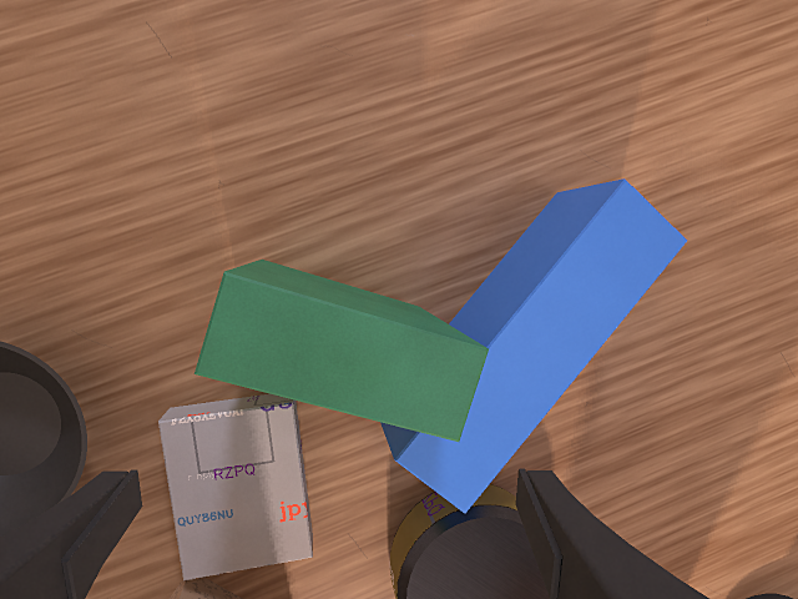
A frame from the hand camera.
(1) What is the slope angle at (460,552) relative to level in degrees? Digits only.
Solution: 0
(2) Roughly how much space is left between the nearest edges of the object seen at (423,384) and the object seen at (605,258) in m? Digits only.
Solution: 0.007
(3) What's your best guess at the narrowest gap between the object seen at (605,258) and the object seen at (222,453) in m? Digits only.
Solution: 0.040
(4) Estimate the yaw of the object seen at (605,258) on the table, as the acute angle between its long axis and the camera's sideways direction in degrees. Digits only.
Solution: 50
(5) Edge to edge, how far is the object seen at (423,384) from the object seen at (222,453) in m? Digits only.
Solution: 0.028
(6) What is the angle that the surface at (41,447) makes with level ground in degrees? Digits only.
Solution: 0
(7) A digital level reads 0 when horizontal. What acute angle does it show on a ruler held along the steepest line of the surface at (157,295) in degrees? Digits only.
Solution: 0
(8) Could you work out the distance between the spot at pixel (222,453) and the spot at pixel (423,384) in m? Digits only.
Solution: 0.133
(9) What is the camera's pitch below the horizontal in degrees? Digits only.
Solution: 79
